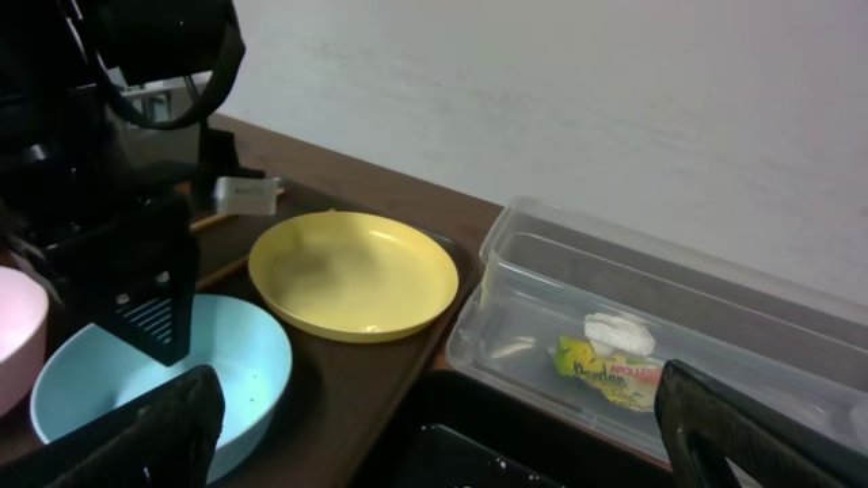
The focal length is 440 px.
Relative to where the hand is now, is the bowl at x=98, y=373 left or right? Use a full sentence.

The bowl at x=98, y=373 lies to the gripper's left.

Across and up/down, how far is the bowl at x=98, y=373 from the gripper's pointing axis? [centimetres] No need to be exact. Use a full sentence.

To center the bowl at x=98, y=373 on the tool axis, the gripper moves 19 cm to the left and 10 cm down.

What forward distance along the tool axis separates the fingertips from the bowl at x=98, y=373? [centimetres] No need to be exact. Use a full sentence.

Projected onto the approach axis, the distance from the fingertips to the bowl at x=98, y=373 comes to 12 cm.

